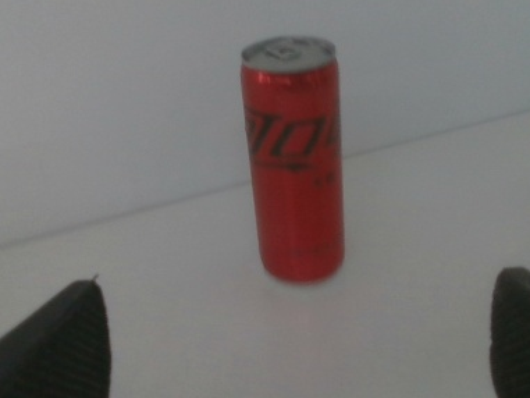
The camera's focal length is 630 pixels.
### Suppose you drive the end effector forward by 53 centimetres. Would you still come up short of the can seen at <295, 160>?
No.

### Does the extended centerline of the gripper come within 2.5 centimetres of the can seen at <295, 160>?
No.

